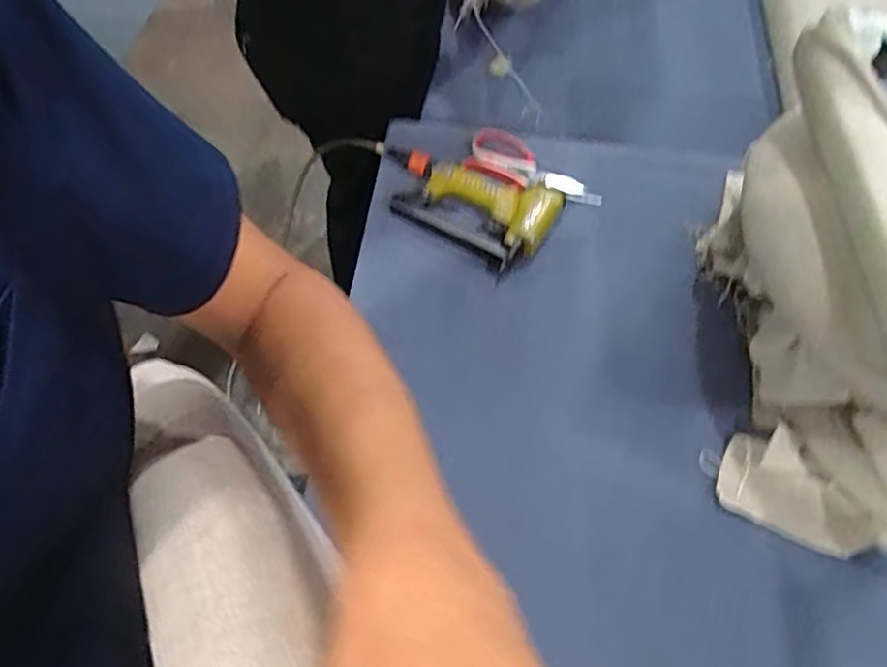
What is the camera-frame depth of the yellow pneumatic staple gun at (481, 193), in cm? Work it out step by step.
Opposite edges: (387, 154), (555, 223)
Physical span across the view ~ 23.9 cm
Span in the image = sqrt((555 - 387)**2 + (223 - 154)**2) = 182 px
Focal length ~ 680 px
Distance from the camera = focal length * physical span / span in the image = 680 * 23.9 / 182 = 89.3 cm
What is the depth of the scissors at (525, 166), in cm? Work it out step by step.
Opposite edges: (471, 142), (601, 196)
Physical span across the view ~ 19.4 cm
Span in the image = sqrt((601 - 471)**2 + (196 - 142)**2) = 141 px
Distance from the camera = focal length * physical span / span in the image = 680 * 19.4 / 141 = 93.6 cm
